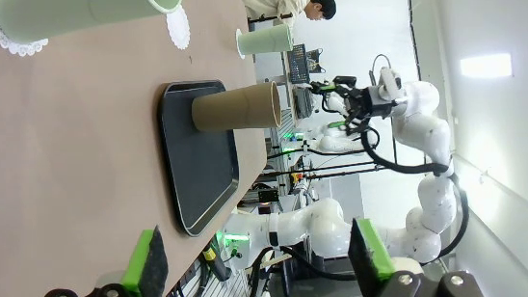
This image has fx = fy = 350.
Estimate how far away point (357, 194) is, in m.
3.199
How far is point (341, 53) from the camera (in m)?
3.577
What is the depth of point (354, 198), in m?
3.204
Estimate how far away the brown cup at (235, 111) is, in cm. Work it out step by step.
Physical span: about 6.9 cm
Edges: (233, 90), (238, 128)
Span in the image = sqrt((238 - 233)^2 + (128 - 90)^2) = 38 px
Distance = focal length * physical span / span in the image = 350 * 6.9 / 38 = 63.6 cm
